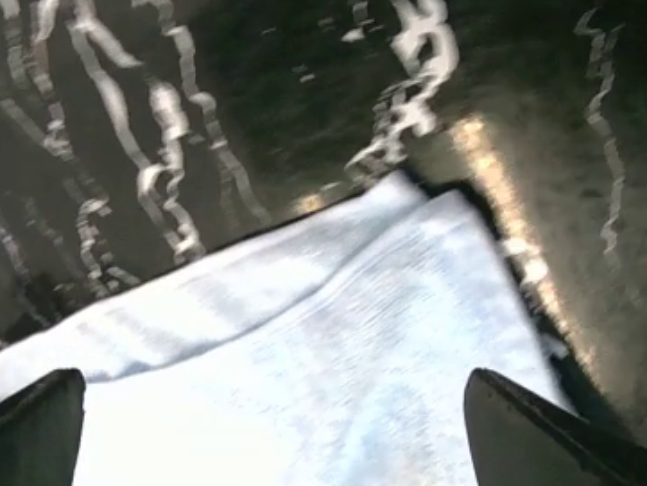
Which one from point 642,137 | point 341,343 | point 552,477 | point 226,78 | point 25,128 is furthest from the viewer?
point 25,128

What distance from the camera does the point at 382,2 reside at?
205mm

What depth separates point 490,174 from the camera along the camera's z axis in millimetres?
213

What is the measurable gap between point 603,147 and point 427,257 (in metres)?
0.06

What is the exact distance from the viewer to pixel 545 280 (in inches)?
8.64

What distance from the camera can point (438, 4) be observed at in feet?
0.65

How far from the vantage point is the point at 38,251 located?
0.36m

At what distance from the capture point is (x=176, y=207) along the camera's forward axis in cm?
28.8

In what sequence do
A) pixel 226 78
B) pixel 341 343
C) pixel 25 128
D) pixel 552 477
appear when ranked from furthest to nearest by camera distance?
pixel 25 128
pixel 341 343
pixel 226 78
pixel 552 477

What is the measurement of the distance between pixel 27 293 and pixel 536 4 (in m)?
0.31

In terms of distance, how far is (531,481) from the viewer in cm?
11.0

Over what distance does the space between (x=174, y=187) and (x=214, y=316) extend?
6.0 centimetres

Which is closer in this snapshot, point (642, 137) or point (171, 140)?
point (642, 137)

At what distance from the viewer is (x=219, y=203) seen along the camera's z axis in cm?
27.5

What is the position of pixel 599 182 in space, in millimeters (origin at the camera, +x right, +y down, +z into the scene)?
(75, -16, 198)

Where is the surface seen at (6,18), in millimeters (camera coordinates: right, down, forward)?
(-131, -92, 288)

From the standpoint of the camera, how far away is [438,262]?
0.23 m

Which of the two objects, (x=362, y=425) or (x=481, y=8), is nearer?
(x=481, y=8)

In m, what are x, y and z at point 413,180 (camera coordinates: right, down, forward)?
(0.028, -0.020, 0.227)

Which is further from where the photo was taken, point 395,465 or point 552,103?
point 395,465

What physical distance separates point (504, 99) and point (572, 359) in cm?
8.7

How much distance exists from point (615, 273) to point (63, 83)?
0.22 m

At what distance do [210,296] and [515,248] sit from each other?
13.5 cm
